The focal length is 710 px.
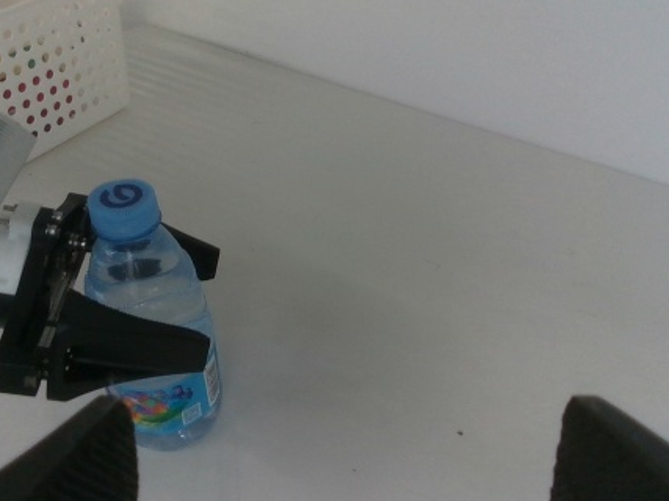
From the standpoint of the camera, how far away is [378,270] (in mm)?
546

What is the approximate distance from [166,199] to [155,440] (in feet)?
0.849

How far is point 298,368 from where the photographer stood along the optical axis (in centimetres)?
47.0

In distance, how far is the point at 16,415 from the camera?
0.434 metres

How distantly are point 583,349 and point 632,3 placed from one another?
0.953ft

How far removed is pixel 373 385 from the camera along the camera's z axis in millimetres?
459

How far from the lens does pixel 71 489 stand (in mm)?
89

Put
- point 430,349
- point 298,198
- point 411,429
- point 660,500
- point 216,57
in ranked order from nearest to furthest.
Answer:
point 660,500
point 411,429
point 430,349
point 298,198
point 216,57

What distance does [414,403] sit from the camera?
449 millimetres

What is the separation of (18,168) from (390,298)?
0.291m

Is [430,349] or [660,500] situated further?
[430,349]

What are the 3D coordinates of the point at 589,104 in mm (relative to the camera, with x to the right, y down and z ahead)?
(228, -131, 645)

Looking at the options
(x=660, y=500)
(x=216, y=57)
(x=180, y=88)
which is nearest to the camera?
(x=660, y=500)

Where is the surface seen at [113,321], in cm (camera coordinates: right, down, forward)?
(-10.1, 3.3, 32.2)

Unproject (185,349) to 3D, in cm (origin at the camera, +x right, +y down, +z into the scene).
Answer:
(-7.1, 4.8, 33.7)

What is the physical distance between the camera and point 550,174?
2.145 feet

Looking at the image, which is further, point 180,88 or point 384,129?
point 180,88

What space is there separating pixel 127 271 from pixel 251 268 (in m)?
0.220

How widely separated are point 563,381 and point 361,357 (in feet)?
0.429

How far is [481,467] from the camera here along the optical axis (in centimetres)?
41.3

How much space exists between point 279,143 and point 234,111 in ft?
0.254

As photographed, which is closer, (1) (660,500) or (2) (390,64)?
(1) (660,500)

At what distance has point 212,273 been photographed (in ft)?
1.368
